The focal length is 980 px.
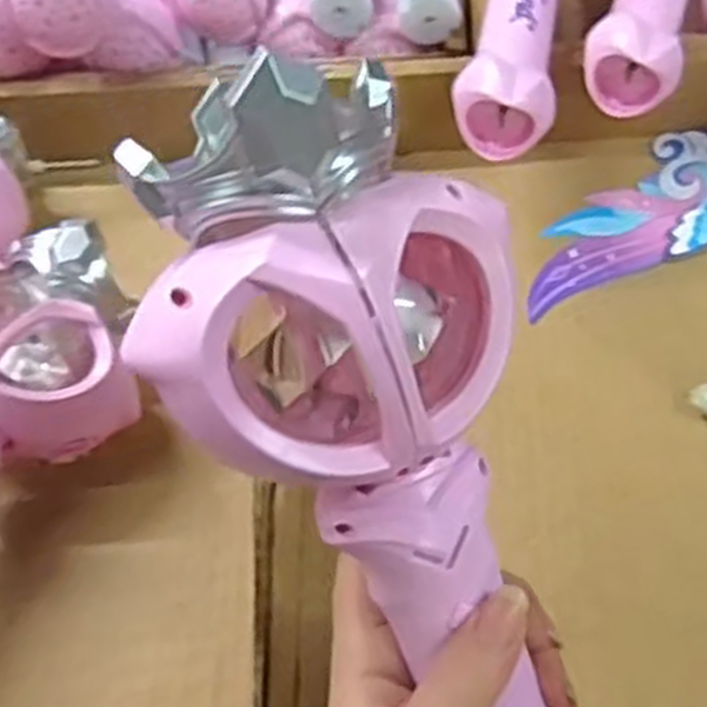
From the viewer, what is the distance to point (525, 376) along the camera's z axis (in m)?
0.512

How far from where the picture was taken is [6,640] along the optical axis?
479mm

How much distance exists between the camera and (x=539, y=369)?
514 millimetres

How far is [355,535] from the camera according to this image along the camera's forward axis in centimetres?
26.9

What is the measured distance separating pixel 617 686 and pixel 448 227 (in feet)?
0.899

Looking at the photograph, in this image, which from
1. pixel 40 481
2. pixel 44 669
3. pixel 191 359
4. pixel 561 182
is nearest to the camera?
pixel 191 359

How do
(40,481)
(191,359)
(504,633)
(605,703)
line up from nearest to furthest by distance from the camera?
(191,359), (504,633), (605,703), (40,481)

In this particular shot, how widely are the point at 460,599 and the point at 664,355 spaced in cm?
27.4

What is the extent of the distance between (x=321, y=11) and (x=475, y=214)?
14.13 inches

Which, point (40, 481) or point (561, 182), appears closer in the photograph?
point (40, 481)

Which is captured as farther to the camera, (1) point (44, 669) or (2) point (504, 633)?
(1) point (44, 669)

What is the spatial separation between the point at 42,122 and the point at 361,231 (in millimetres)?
452

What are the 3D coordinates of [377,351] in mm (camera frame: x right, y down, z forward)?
(6, 0, 234)

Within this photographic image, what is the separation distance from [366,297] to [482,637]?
0.105 metres

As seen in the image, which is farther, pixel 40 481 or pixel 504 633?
pixel 40 481

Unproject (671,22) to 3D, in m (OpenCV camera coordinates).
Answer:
(0.166, -0.171, 0.515)

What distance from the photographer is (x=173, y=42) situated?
59.2cm

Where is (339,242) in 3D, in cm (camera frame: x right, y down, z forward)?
(-0.3, -2.6, 23.8)

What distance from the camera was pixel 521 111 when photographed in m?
0.493

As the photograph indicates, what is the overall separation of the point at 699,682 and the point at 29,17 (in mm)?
466

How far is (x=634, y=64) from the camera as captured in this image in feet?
1.642

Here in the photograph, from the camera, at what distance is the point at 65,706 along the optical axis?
451 mm

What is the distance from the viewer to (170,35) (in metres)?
0.591
